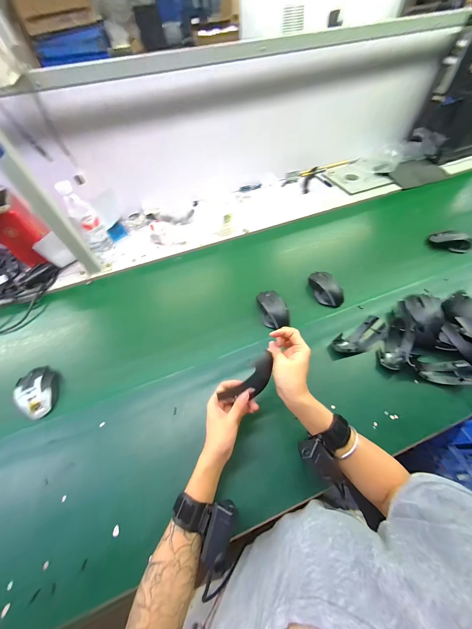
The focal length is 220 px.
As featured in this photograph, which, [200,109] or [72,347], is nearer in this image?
[72,347]

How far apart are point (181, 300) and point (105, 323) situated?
327mm

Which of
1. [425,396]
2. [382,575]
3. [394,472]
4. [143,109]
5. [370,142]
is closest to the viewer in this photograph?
[382,575]

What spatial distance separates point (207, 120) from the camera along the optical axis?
80.5cm

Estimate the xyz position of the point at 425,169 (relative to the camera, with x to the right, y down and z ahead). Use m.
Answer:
(0.807, -0.621, 0.938)

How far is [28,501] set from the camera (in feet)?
1.27

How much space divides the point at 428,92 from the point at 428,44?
13.6 centimetres

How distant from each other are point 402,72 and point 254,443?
1401 mm

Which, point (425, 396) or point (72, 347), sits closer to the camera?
point (425, 396)

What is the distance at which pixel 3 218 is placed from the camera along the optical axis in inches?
22.84

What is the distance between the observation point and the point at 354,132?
1046 millimetres

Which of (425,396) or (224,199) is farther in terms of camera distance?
(224,199)

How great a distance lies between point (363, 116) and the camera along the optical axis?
39.14 inches

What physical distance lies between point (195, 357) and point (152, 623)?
87.1 centimetres

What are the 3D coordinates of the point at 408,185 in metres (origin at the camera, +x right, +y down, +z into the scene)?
(0.798, -0.599, 1.019)

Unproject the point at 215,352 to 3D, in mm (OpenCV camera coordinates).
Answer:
(-108, 198, 1145)

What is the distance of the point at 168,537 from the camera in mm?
312

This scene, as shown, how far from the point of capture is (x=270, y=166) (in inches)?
34.55

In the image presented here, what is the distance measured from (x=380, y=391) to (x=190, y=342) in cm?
84.2

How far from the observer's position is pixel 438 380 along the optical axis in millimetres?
464

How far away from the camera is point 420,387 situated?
0.46 m

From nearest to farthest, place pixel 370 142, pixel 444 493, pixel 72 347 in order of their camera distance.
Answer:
pixel 444 493, pixel 72 347, pixel 370 142

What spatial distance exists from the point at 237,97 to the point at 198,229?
460mm
